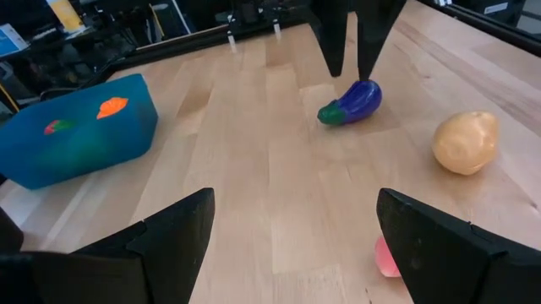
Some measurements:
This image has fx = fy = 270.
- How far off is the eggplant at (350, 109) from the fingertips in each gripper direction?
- right: 6.9 cm, then up: 0.3 cm, then forward: 18.7 cm
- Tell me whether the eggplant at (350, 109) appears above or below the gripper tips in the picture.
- above
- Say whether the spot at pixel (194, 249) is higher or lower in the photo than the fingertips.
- lower
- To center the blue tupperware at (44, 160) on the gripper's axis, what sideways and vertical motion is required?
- left: 28.1 cm, then down: 5.9 cm
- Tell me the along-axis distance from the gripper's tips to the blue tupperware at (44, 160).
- approximately 20.0 cm
